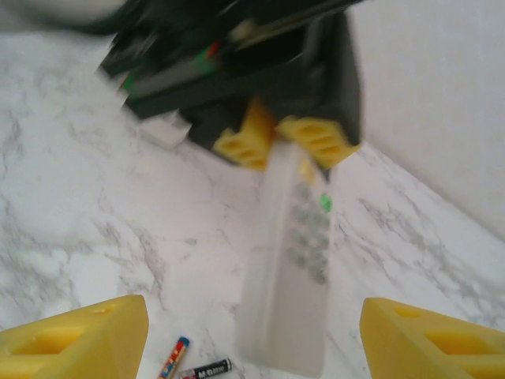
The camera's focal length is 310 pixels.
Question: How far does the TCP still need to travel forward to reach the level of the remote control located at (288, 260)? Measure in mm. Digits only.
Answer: 23

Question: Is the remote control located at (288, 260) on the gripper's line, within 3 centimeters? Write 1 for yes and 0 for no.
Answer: 1

